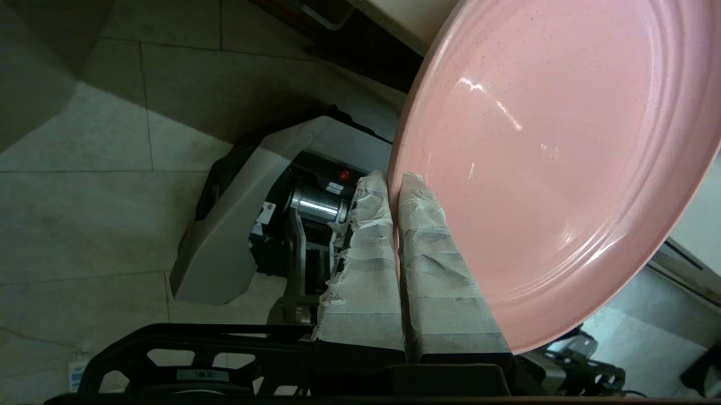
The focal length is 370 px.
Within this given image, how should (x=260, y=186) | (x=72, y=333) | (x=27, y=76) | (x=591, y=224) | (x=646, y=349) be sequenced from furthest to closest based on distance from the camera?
(x=646, y=349) > (x=72, y=333) > (x=260, y=186) > (x=27, y=76) > (x=591, y=224)

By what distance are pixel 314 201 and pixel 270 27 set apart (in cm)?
48.9

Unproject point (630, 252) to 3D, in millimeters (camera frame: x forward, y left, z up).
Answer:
(201, -151, -24)

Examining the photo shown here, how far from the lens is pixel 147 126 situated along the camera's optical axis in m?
0.963

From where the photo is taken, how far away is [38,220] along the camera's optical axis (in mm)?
967

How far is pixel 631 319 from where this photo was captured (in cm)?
243.9

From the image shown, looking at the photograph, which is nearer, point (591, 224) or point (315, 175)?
point (591, 224)

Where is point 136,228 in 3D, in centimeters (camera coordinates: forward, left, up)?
(107.5, 66.0, -5.6)

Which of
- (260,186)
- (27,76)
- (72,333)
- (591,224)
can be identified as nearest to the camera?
(591,224)

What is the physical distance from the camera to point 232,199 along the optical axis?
88.0 cm

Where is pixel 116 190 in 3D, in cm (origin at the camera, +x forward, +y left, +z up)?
(100.5, 67.3, 5.1)

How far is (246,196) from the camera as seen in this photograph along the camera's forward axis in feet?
2.882

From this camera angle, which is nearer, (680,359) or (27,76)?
(27,76)

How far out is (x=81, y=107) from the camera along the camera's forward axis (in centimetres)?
88.7

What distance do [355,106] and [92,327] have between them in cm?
111.0

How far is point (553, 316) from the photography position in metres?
0.194

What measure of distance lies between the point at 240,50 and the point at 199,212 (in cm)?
45.6

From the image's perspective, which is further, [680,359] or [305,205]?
[680,359]

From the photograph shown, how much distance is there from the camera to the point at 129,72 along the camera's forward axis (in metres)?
0.895

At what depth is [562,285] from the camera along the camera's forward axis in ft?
0.654

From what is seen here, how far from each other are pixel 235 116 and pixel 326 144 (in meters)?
0.335

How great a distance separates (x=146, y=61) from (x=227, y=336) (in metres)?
0.871

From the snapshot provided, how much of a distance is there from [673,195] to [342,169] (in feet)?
2.543
